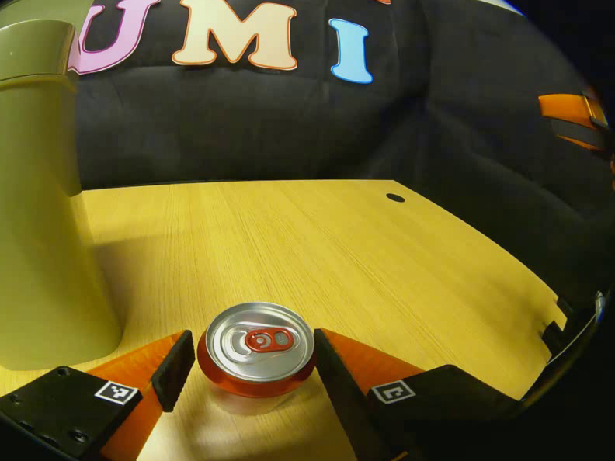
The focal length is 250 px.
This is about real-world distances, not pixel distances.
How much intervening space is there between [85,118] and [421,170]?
1.031 m

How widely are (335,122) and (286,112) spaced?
0.523ft

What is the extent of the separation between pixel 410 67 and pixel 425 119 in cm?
22.2

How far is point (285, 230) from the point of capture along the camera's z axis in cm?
39.0

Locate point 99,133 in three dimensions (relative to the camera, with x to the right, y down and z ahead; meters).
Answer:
(-0.501, -0.276, 0.395)

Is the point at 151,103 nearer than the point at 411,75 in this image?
Yes

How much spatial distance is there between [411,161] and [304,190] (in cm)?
46.1

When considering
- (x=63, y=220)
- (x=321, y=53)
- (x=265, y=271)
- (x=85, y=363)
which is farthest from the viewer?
(x=321, y=53)

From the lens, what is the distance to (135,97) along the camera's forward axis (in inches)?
15.53

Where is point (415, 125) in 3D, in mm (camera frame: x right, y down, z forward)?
(388, -389, 712)

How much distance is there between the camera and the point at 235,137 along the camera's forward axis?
57.6cm

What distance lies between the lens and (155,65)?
37.1 cm

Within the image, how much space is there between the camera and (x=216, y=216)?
393 mm

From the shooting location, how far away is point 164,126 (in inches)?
18.68

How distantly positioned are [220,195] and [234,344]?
412mm

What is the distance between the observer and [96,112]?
1.186ft

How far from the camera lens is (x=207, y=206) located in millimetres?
415

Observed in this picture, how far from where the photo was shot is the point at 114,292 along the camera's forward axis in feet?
0.669

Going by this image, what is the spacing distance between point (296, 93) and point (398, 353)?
670 millimetres

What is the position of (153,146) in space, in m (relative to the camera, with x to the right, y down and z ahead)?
(-0.376, -0.241, 0.490)

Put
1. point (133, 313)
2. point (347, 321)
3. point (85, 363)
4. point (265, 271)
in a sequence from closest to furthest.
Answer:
point (85, 363) < point (133, 313) < point (347, 321) < point (265, 271)

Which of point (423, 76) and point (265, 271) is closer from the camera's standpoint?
point (265, 271)

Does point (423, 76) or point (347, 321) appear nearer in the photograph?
point (347, 321)
